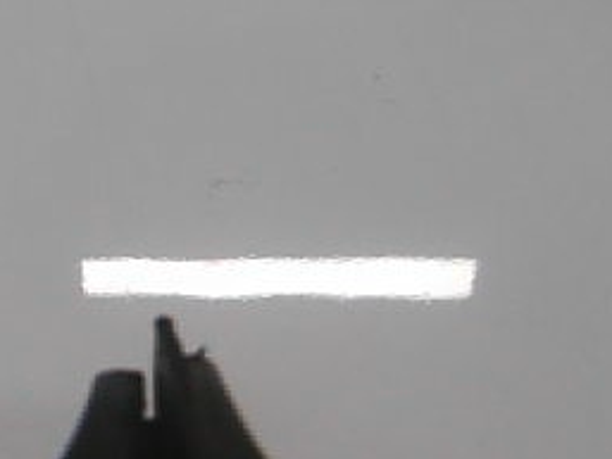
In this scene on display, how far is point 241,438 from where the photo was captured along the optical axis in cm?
9.7

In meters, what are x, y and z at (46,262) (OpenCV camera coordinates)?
(-0.073, 0.010, 0.328)

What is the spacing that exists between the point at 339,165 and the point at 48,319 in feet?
0.307

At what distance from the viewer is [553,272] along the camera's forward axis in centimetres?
34.2

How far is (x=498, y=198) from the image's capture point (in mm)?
343

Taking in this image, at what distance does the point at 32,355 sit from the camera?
0.326 meters

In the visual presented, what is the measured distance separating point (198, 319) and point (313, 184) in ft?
0.165

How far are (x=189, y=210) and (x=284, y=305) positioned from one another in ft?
0.124

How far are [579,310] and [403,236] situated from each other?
5.1 cm

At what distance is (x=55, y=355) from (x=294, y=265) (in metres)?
0.072

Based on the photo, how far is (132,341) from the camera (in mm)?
329

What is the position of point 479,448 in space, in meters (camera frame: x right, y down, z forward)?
(0.046, 0.059, 0.335)

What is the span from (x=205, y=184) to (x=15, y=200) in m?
0.055

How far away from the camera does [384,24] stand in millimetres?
344

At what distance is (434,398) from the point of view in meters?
0.335

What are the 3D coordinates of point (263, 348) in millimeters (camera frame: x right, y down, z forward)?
(-12, 33, 332)

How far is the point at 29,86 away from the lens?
33.2 centimetres

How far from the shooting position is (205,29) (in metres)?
0.339
